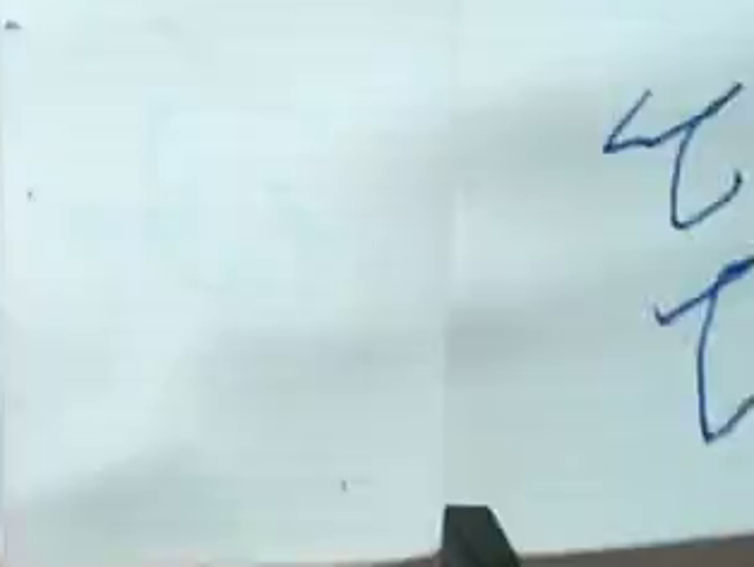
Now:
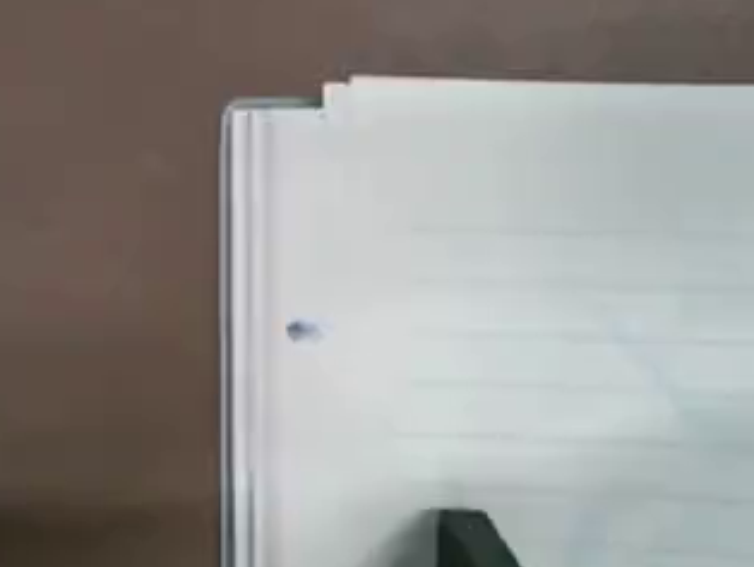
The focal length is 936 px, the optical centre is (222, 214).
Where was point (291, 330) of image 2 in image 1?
[6, 26]
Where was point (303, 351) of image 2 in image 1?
[12, 36]
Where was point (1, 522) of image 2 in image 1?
out of view
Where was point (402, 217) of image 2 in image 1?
out of view
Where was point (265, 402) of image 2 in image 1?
out of view
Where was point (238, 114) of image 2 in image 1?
out of view
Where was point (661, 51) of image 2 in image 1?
out of view
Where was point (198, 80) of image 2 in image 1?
out of view
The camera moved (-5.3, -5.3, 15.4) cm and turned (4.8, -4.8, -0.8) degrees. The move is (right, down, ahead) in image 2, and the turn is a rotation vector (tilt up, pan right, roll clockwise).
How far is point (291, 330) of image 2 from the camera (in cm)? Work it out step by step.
Same point in image 1: (6, 26)
Lens distortion: small
Corrected for the turn = (6, 26) rotated by (-4.8, 4.8, 0.8) degrees = (92, 106)
Shift in y = 106 − 330 = -224 px
Pixels from centre = 106 − 214 = -108 px
Depth = (focal length × move down − pixels from centre × move ahead) / shift = (936 × (-5.3) − (-108) × 15.4) / (-224) = (-4960.8 − (-1663.2)) / (-224) = -3297.6 / (-224) = 14.7 cm
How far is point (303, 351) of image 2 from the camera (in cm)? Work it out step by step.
Same point in image 1: (12, 36)
Lens distortion: small
Corrected for the turn = (12, 36) rotated by (-4.8, 4.8, 0.8) degrees = (97, 116)
Shift in y = 116 − 351 = -235 px
Pixels from centre = 116 − 214 = -98 px
Depth = (focal length × move down − pixels from centre × move ahead) / shift = (936 × (-5.3) − (-98) × 15.4) / (-235) = (-4960.8 − (-1509.2)) / (-235) = -3451.6 / (-235) = 14.7 cm
